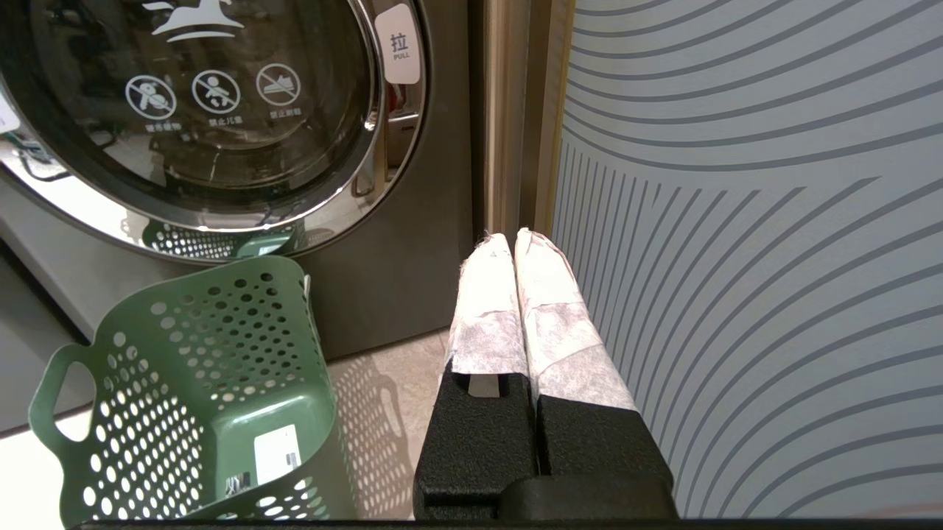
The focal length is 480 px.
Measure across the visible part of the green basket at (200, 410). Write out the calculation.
True span ≈ 43.3 cm
Edges: (46, 445), (328, 382)
Apparent span = √((328 - 46)² + (445 - 382)²) = 289 px
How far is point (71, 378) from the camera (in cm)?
84.6
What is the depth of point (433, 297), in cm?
93.7
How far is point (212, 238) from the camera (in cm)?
69.8
